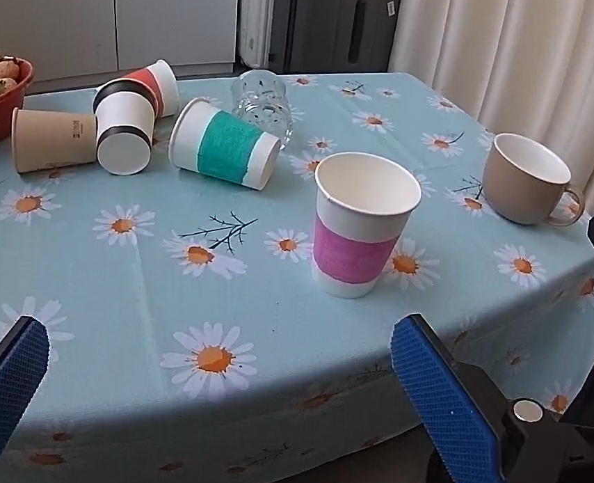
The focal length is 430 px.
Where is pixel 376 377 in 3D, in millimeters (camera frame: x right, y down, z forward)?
(64, 104, 318)

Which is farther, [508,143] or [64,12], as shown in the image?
[64,12]

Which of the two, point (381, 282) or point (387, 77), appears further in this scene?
point (387, 77)

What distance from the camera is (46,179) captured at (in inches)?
15.17

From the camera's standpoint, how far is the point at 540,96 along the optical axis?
3.207 ft

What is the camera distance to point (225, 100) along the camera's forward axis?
22.77 inches

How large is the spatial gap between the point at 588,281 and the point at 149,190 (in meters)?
0.520

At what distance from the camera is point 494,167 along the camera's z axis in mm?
433

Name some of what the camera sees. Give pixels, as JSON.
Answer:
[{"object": "teal band", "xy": [225, 146]}, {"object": "pink band", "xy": [355, 259]}]

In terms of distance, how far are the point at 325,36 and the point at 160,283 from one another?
1226 mm

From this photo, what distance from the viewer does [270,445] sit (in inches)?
13.39

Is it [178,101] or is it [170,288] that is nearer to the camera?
[170,288]

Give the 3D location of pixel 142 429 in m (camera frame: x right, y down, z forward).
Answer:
(-0.093, 0.122, 0.243)

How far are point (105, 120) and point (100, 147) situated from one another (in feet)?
0.103

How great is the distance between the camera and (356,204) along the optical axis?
31.8 cm

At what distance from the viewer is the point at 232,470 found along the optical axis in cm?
35.3

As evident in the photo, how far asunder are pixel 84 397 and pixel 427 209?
14.31 inches

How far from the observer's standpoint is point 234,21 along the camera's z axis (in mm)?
1623
